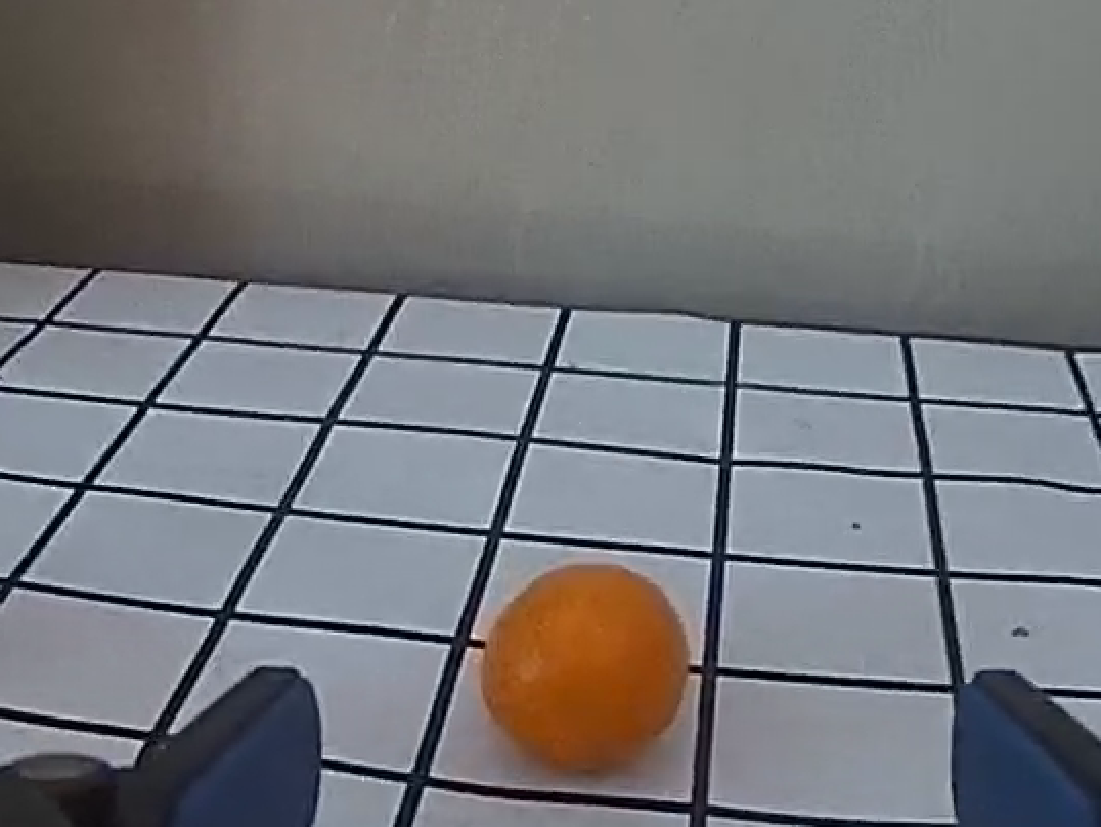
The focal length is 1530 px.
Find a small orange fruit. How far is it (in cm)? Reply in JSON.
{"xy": [592, 651], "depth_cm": 24.1}
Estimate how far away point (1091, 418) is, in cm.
38.3
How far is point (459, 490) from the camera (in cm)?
33.4
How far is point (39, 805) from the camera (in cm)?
8.7
